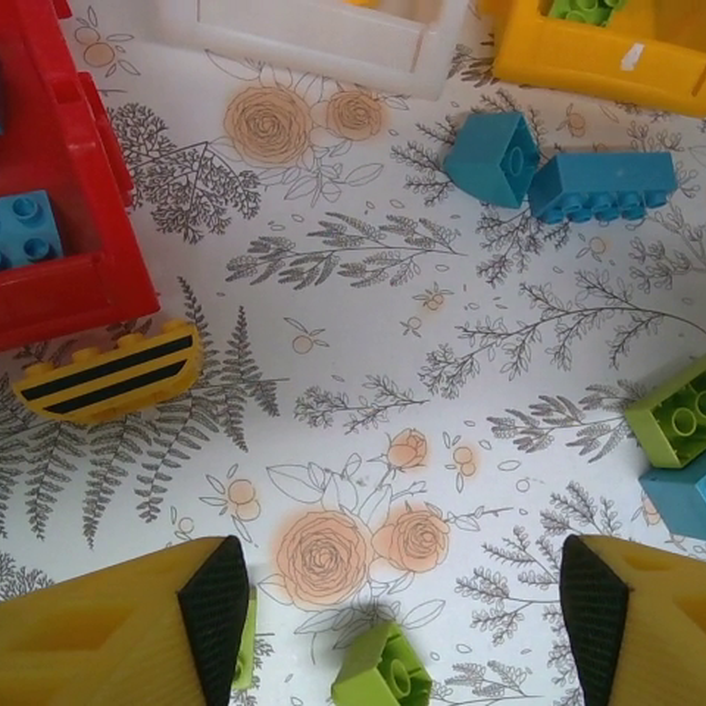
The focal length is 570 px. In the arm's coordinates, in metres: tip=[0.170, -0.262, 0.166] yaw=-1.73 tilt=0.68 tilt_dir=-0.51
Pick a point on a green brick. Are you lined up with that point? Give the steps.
Green brick: at (383, 669)
Going straight down, the gripper lands at: (303, 501)
Gap right in the picture ≈ 0.029 m
Gap up in the picture ≈ -0.062 m
Picture right, in the arm's axes = (cos(yaw), sin(yaw)) = (cos(-1.73), sin(-1.73)) = (-0.159, -0.987)
Picture up, in the arm's axes = (-sin(yaw), cos(yaw)) = (0.987, -0.159)
Move = gap right × picture right + gap up × picture up = 0.029 × (-0.159, -0.987) + (-0.062) × (0.987, -0.159) = (-0.066, -0.019) m
New position = tip + move = (0.170, -0.262) + (-0.066, -0.019) = (0.104, -0.281) m
Distance to move = √((-0.066)² + (-0.019)²) = 0.069 m
Lined up (within 0.02 m)? 0.069 ≥ 0.02, so no
